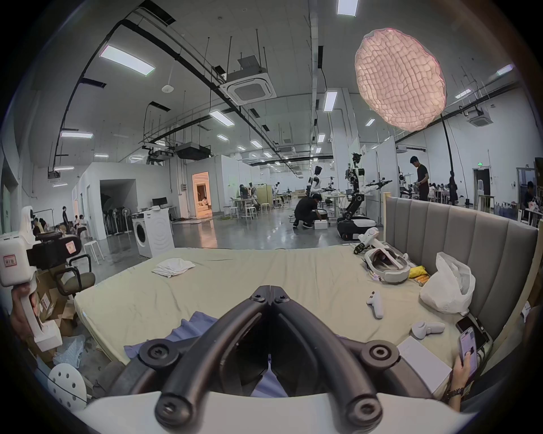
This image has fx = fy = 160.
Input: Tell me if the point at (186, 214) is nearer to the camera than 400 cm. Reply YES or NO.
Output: NO.
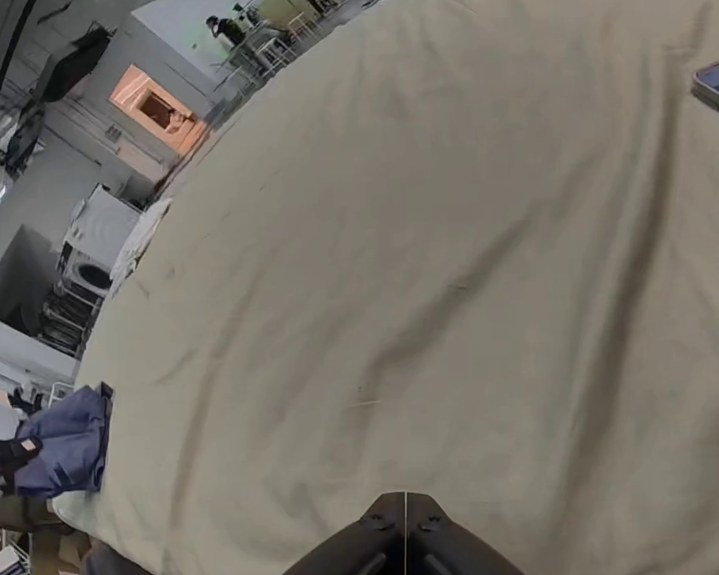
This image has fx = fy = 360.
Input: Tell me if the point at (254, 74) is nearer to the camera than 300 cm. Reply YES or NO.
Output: NO.
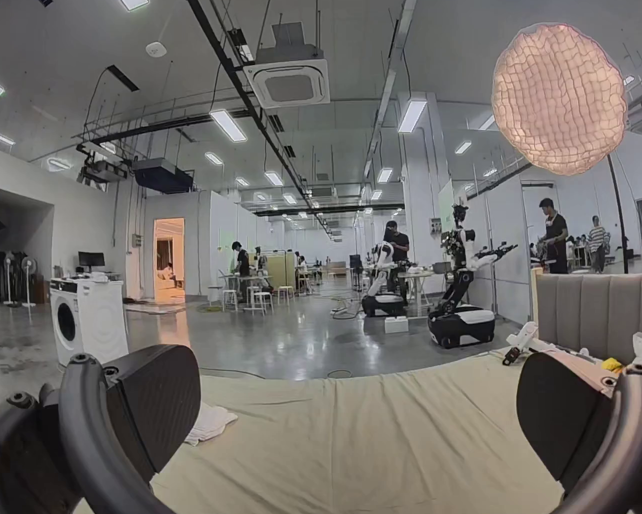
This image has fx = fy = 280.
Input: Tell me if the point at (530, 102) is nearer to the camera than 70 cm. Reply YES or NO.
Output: NO.
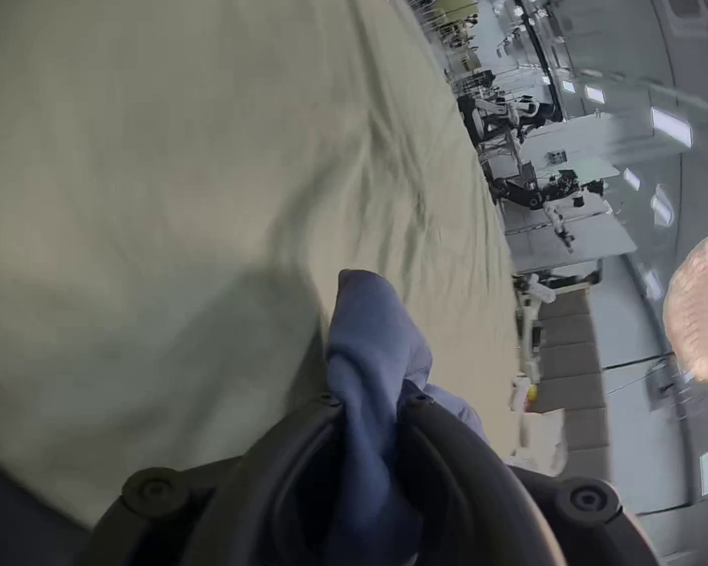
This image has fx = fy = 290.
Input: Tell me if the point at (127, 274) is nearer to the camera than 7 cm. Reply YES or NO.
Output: NO.
